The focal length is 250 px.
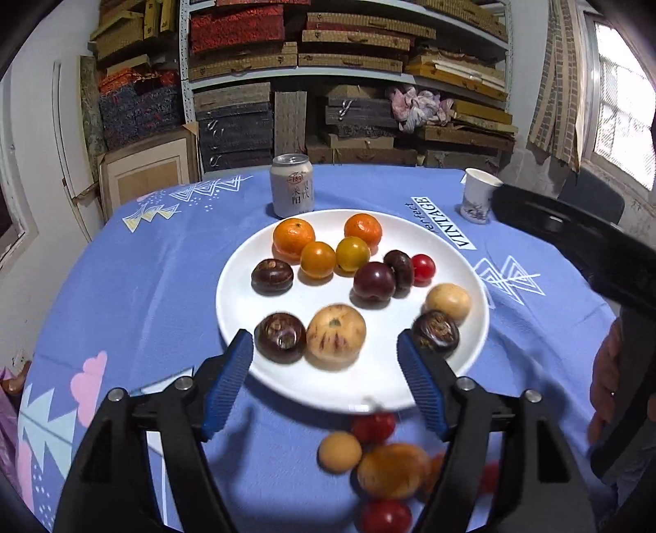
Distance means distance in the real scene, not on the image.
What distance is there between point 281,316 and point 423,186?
1.462 ft

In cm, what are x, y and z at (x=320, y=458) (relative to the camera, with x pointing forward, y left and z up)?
(13.2, 0.2, -12.3)

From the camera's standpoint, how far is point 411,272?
0.766 ft

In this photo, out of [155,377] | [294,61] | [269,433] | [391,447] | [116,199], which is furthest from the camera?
[116,199]

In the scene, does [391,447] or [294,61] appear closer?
[391,447]

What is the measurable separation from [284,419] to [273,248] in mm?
190

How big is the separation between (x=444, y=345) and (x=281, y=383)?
124mm

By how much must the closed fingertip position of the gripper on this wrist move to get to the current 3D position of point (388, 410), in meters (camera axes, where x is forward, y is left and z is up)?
(0.004, -0.040, -0.052)

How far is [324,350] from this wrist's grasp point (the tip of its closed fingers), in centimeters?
5.3

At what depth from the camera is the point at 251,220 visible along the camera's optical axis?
37.9cm

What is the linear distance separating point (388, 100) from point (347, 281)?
129.2cm

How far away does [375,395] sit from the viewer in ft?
0.54

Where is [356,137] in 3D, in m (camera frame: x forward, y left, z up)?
(1.194, -0.167, 0.697)

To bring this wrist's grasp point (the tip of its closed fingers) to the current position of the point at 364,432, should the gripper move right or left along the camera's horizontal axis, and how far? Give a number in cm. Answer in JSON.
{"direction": "right", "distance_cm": 2.6}

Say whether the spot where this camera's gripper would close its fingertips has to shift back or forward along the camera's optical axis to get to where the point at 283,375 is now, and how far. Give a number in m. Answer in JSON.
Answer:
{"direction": "forward", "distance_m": 0.042}

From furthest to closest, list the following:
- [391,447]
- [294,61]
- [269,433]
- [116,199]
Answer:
[116,199] > [294,61] > [269,433] > [391,447]

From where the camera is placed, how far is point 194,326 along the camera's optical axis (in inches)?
8.82

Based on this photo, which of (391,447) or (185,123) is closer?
(391,447)

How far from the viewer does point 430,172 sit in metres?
0.57

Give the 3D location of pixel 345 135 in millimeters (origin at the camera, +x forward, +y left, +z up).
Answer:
(1180, -110, 704)

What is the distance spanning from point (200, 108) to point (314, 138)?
66.1cm

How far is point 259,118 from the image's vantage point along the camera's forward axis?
3.548 ft

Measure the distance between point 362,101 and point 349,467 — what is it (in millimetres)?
1402

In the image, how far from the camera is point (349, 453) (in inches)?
4.97

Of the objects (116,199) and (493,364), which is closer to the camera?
(493,364)

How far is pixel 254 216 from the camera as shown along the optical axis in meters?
0.39

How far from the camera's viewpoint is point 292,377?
174 mm
